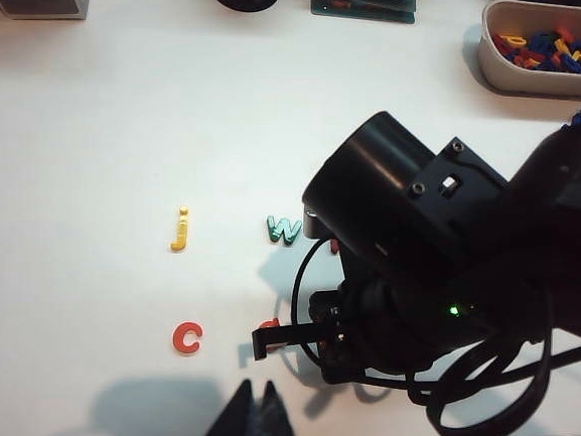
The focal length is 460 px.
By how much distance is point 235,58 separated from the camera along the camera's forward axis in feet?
1.673

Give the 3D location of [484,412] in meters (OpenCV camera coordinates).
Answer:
(0.159, 0.159, 0.374)

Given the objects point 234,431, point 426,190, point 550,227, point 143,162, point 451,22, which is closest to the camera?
point 234,431

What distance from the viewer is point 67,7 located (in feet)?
1.604

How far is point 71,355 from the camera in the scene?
0.359 m

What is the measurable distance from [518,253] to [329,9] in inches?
19.38

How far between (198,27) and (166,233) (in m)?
0.256

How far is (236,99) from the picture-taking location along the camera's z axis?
48.6cm

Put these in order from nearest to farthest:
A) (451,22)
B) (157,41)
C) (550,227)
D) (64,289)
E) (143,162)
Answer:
(550,227) < (64,289) < (143,162) < (157,41) < (451,22)

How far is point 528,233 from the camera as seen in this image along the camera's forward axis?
14.3cm

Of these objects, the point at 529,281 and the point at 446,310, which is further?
the point at 446,310

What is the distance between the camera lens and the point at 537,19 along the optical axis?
0.547 meters

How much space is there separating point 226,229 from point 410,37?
1.110ft

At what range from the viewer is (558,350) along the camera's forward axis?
15.76 inches

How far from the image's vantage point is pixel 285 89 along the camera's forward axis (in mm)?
500

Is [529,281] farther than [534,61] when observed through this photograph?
No

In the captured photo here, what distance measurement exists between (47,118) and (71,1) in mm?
134

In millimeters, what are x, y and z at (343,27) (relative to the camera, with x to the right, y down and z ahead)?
(64, -230, 550)

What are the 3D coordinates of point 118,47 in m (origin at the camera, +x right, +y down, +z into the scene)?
(-0.185, -0.183, 0.497)

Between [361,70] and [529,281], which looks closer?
[529,281]

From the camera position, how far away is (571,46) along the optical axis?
55.0 centimetres

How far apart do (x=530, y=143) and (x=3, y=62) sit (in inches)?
22.21

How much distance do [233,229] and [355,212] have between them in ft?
0.782
